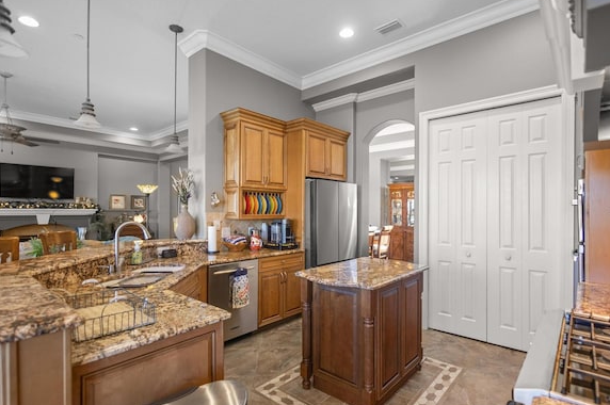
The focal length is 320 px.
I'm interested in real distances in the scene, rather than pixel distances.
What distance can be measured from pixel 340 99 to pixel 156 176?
6789 mm

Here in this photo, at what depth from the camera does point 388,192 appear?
9.58 metres

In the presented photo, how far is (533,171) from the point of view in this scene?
294 cm

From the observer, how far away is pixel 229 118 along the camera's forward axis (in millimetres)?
3812

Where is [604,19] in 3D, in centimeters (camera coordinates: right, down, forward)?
(56, -34, 60)

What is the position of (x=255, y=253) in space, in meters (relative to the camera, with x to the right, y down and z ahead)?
(-0.57, 0.59, 3.63)

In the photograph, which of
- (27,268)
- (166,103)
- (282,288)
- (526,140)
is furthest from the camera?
(166,103)

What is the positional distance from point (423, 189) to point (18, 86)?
647 cm

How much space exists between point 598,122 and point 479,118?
1856mm

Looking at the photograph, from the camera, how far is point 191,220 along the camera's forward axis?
11.9 ft

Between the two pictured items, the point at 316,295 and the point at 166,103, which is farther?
the point at 166,103

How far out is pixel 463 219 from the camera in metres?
3.33

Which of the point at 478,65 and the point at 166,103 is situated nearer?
the point at 478,65

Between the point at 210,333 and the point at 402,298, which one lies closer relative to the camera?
the point at 210,333

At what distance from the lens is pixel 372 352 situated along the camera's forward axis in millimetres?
1994

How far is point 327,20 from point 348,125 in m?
1.68

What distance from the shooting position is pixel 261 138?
3934 mm

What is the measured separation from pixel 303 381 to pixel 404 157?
23.1 feet

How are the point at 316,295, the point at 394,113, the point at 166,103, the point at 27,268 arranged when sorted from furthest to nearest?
1. the point at 166,103
2. the point at 394,113
3. the point at 316,295
4. the point at 27,268

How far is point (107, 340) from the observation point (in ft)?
3.66

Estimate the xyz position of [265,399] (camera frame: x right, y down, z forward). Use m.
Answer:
(-0.28, 1.40, 2.21)

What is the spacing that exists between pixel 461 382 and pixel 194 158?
355cm

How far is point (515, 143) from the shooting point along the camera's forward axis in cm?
304
